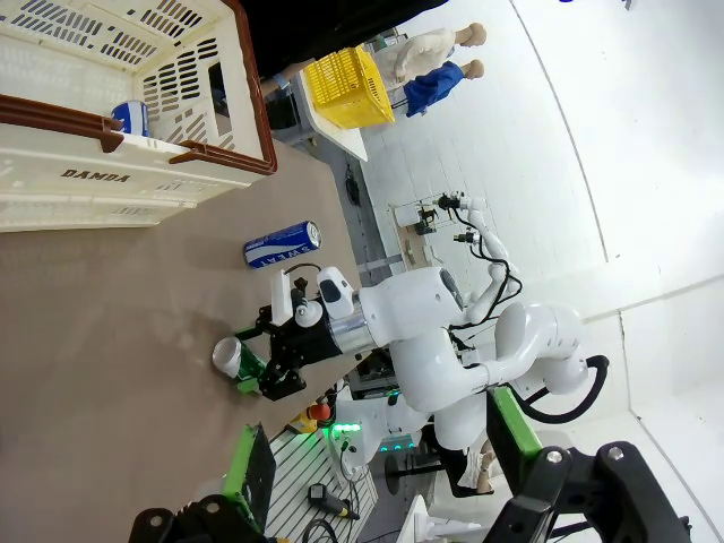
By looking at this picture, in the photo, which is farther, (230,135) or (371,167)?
(371,167)

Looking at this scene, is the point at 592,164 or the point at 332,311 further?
the point at 592,164

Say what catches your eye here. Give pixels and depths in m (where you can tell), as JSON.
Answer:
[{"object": "yellow mesh basket", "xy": [348, 85]}, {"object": "blue can", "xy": [284, 242], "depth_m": 0.694}]

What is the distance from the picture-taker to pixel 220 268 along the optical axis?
0.646 meters

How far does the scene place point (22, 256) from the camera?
30.7 centimetres

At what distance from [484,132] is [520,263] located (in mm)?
1434

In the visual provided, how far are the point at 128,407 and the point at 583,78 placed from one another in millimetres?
4725

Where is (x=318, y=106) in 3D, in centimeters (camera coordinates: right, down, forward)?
(-12.1, -57.8, 128.3)

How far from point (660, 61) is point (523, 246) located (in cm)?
275.7

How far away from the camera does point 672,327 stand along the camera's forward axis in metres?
3.617

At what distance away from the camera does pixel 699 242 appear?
336.2cm

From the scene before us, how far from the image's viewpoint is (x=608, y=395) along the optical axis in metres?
3.972

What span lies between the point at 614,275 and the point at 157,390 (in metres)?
4.512

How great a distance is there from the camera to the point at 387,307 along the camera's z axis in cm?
52.9

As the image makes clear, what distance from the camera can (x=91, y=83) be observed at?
16.62 inches

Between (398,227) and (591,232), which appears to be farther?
(591,232)

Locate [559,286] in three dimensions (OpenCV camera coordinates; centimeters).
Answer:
(219.1, 6.9, 402.7)

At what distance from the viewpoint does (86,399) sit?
1.138 feet
